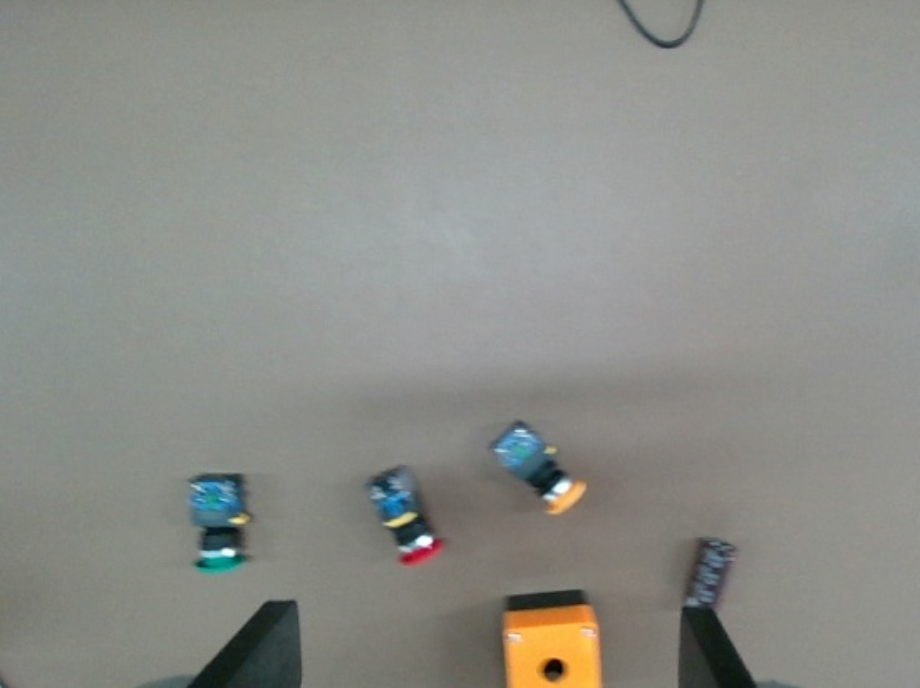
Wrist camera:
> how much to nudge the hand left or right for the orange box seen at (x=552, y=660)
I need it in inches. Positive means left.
-1.0
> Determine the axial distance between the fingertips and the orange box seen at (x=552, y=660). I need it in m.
0.355
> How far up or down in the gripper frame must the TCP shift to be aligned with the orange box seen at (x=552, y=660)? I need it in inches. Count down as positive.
8.4
